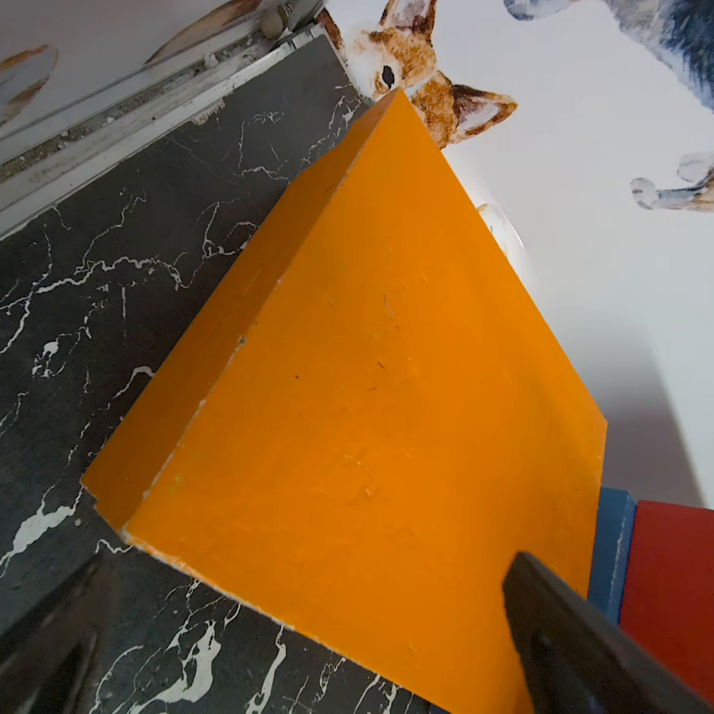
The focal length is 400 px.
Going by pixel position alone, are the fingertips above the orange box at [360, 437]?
No.
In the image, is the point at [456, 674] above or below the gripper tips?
In the image, the point at [456, 674] is below the gripper tips.
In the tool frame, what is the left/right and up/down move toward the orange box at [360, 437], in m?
Move the gripper 0.021 meters right and 0.030 meters down.
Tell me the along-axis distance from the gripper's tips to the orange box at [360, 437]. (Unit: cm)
About 8.5 centimeters.
